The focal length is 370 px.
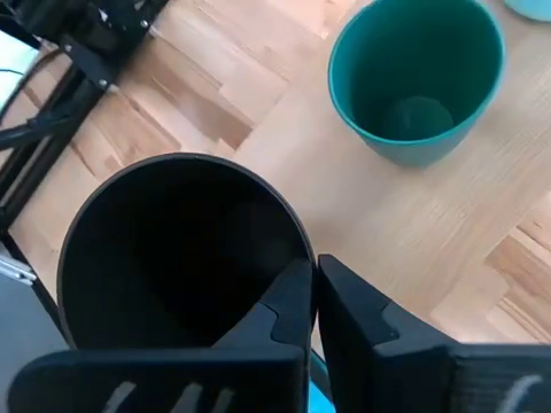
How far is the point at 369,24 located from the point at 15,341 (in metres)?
2.231

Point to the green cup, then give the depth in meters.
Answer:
[417,79], 0.254 meters

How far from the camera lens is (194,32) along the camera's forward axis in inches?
21.23

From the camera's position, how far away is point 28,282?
60.1cm

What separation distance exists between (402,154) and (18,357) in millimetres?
2209

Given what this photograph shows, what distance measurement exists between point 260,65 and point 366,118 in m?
0.275

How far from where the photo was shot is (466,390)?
0.117ft

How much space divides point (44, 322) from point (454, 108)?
6.699 feet

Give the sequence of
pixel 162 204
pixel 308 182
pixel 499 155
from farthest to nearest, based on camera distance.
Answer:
pixel 308 182
pixel 499 155
pixel 162 204

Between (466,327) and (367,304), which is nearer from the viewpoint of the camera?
(367,304)

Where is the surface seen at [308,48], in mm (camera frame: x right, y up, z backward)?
(42, 200, -470)

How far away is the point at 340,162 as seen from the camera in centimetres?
28.9

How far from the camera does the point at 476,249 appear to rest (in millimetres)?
245

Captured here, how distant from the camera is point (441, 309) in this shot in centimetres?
38.1

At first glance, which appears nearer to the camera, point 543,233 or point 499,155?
point 499,155

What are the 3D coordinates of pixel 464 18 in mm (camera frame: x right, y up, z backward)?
(92, 91, -178)

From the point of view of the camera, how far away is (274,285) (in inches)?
3.28

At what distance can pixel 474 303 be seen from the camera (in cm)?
37.1
